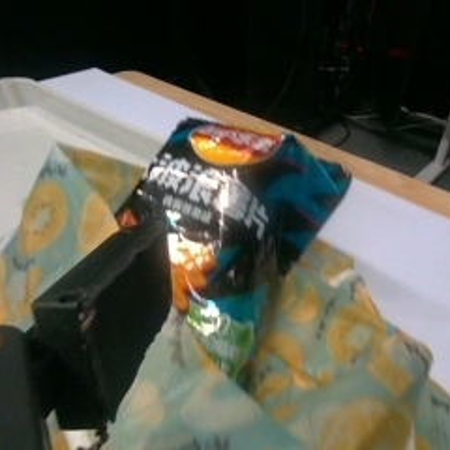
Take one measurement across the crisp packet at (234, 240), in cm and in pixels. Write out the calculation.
Actual size ≈ 12.2 cm
Edges: (141, 188), (287, 270)
Apparent size = √((287 - 141)² + (270 - 188)²) = 167 px
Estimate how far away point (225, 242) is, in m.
0.244
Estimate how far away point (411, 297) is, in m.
0.348
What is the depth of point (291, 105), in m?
1.746
